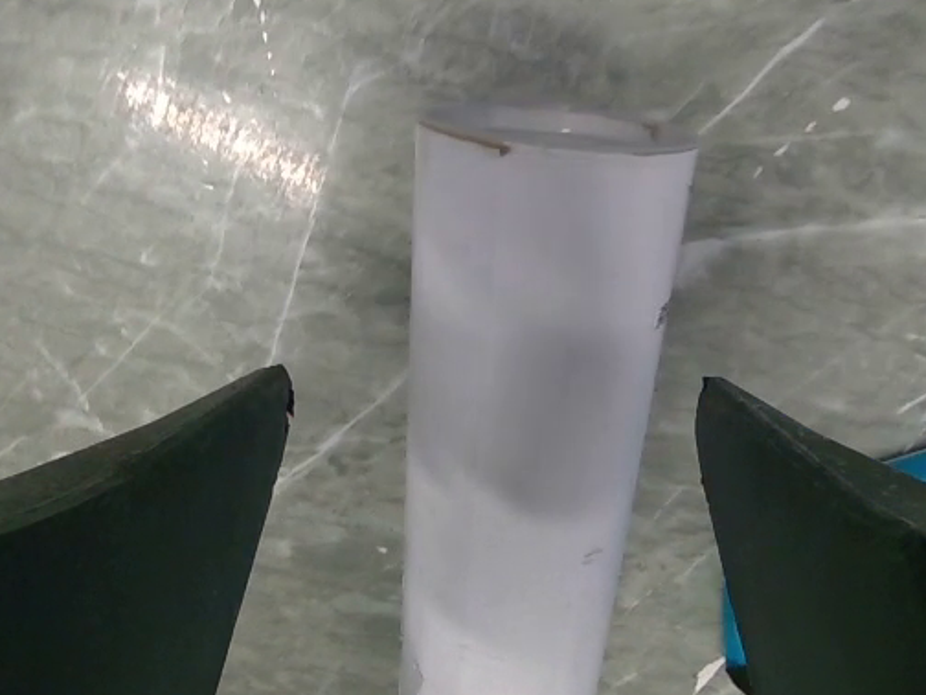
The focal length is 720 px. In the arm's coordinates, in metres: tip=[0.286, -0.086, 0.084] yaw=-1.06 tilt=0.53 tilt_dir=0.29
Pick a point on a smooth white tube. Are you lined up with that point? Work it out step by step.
Smooth white tube: at (548, 223)
Where the gripper would land: (487, 369)
Offset right in the picture ≈ 0.011 m
Offset up in the picture ≈ 0.033 m
Picture right, in the arm's axes = (cos(yaw), sin(yaw)) = (cos(-1.06), sin(-1.06)) = (0.489, -0.872)
Picture up, in the arm's axes = (-sin(yaw), cos(yaw)) = (0.872, 0.489)
Move = offset right × picture right + offset up × picture up = 0.011 × (0.489, -0.872) + 0.033 × (0.872, 0.489) = (0.034, 0.007) m
New position = tip + move = (0.286, -0.086) + (0.034, 0.007) = (0.320, -0.079) m
Distance to move = √(0.034² + 0.007²) = 0.035 m
Lined up (within 0.02 m)? 0.035 ≥ 0.02, so no
